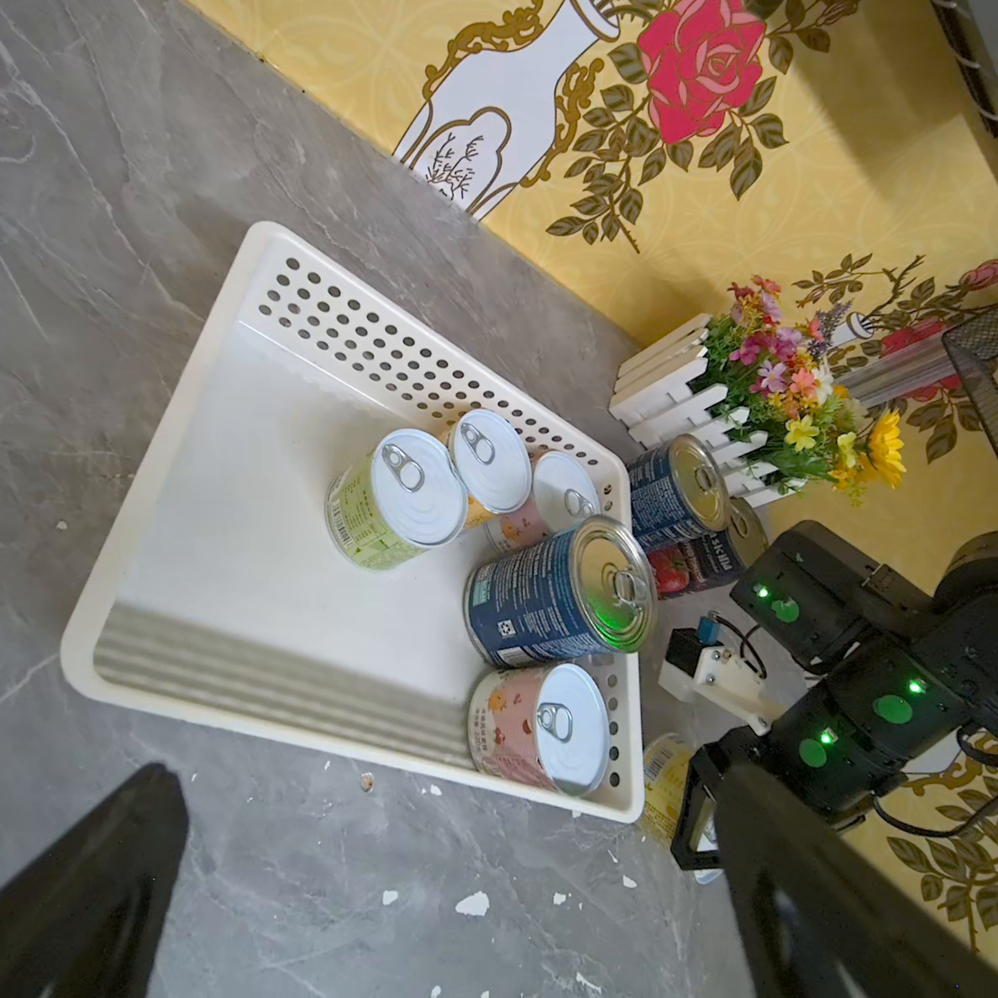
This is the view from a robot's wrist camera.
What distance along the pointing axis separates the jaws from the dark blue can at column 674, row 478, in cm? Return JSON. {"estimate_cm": 36.1}
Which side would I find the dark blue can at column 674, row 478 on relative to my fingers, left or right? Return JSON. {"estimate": "right"}
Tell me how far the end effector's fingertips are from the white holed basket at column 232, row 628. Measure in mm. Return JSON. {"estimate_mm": 260}
